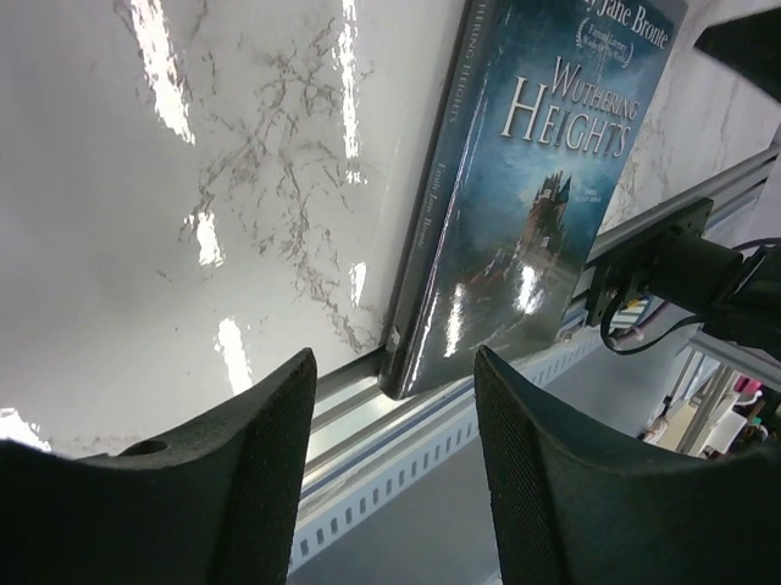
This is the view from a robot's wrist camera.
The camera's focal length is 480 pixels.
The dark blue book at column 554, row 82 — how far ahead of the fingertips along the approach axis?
122 mm forward.
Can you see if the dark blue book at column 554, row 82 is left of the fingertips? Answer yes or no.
No
